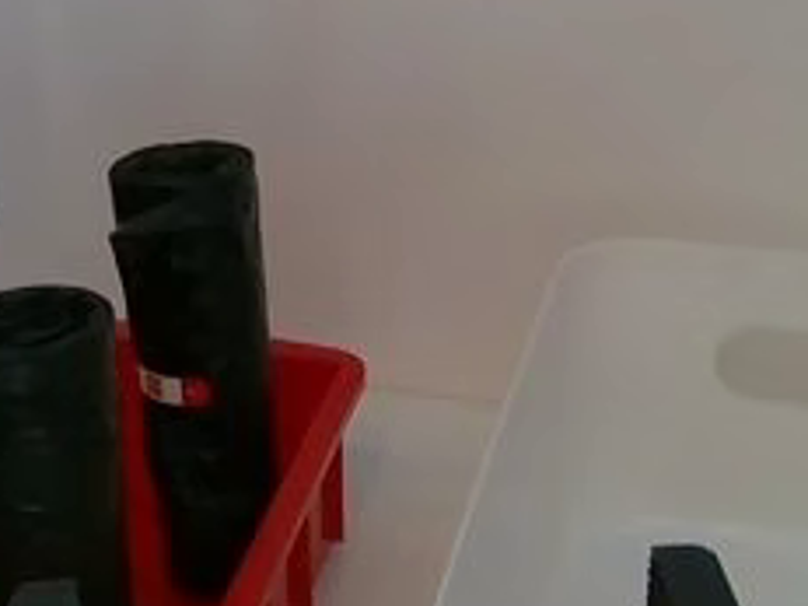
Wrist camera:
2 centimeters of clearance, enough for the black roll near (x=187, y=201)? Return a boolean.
false

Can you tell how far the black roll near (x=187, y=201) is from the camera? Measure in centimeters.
42.7 centimeters

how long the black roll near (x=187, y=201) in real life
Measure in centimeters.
15.8 centimeters

